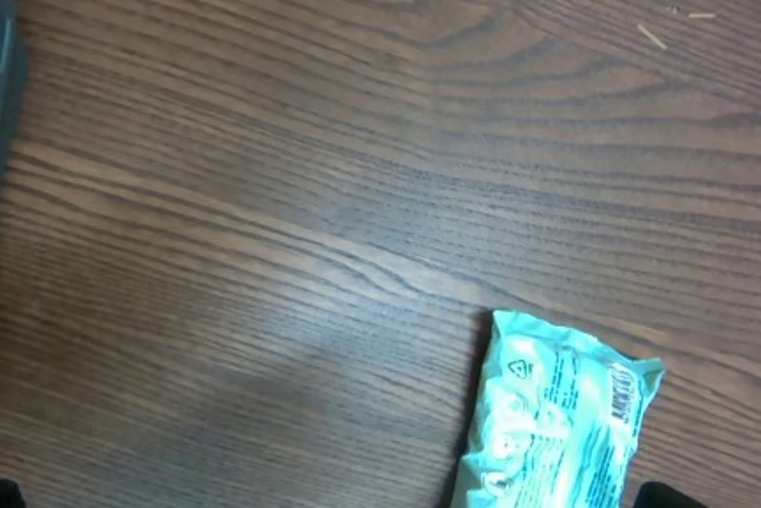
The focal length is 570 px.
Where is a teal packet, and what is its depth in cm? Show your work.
Pixel: (566, 395)
Edge pixels: (468, 452), (622, 487)
Span in the image = sqrt((622 - 468)^2 + (487 - 452)^2) = 158 px
Real span ≈ 6.8 cm
Distance from the camera = focal length * real span / span in the image = 570 * 6.8 / 158 = 24.5 cm
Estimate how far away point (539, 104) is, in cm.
27.4
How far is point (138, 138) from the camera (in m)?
0.257
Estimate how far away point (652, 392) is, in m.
0.258
